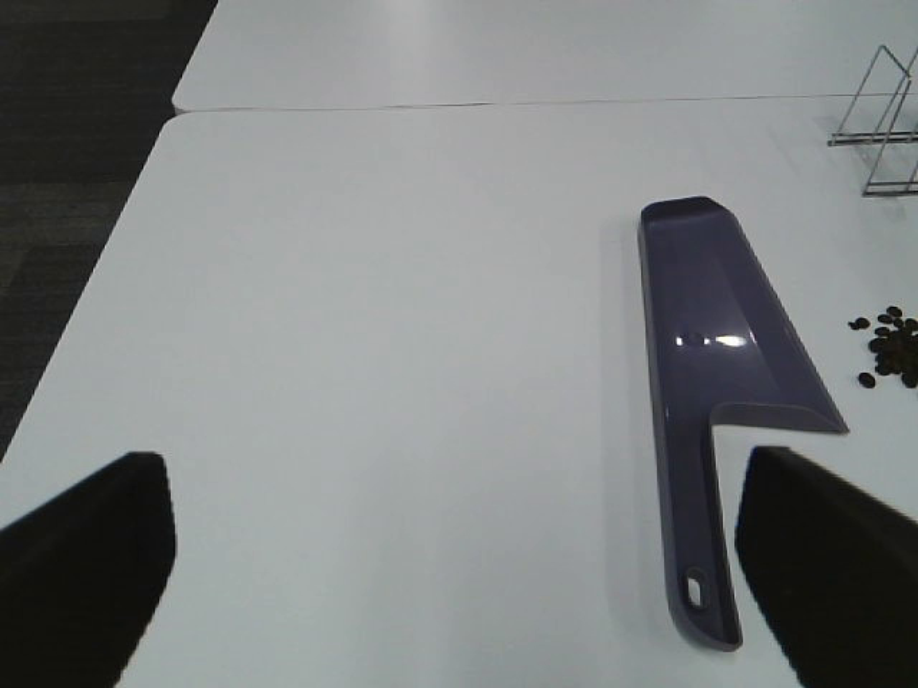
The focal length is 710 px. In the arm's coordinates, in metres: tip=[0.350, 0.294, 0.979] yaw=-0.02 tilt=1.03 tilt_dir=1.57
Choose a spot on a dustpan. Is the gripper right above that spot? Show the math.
Dustpan: pixel (725, 346)
Spot straight below the gripper: below the picture
Error right in the picture ~ 0.171 m
Error up in the picture ~ 0.215 m
Picture right, in the arm's axes = (cos(yaw), sin(yaw)) = (cos(-0.02), sin(-0.02)) = (1.000, -0.020)
Picture up, in the arm's axes = (-sin(yaw), cos(yaw)) = (0.020, 1.000)
Move = error right * picture right + error up * picture up = 0.171 * (1.000, -0.020) + 0.215 * (0.020, 1.000) = (0.175, 0.212) m
Target = tip + move = (0.350, 0.294) + (0.175, 0.212) = (0.525, 0.506) m
Distance to move = sqrt(0.175**2 + 0.212**2) = 0.275 m
Lined up (within 0.02 m)? 0.275 >= 0.02, so no
